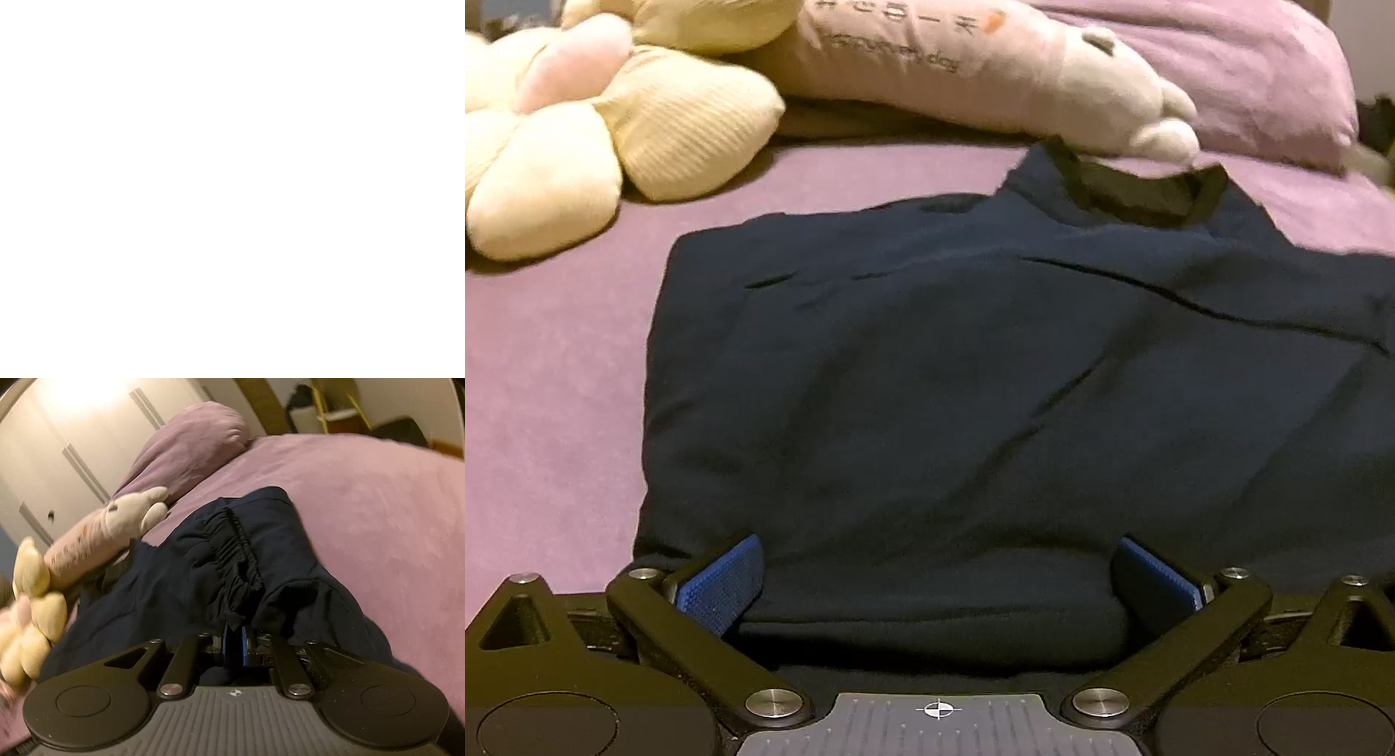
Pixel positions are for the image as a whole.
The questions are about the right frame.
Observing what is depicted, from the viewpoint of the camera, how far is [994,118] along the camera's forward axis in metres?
0.50

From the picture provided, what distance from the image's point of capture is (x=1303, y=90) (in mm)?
522

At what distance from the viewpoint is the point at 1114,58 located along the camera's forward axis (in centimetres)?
45.5

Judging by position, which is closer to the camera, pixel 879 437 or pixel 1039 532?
pixel 1039 532

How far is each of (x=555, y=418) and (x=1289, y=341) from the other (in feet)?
1.04

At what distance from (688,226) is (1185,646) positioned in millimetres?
402

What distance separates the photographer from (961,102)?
0.48m

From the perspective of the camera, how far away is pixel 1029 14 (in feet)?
1.51

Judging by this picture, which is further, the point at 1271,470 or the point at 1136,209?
the point at 1136,209

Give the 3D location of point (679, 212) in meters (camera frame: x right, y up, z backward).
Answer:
(-0.198, 0.133, -0.395)

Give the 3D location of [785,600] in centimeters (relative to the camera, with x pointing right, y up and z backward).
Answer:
(-3.5, -5.3, -12.1)

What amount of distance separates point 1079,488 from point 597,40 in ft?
1.94

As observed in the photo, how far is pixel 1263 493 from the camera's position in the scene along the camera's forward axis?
0.449 ft

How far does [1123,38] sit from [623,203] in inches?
22.86

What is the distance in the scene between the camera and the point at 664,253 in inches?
13.31

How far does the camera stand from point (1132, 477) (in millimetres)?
143

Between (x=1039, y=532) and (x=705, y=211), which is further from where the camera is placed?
(x=705, y=211)
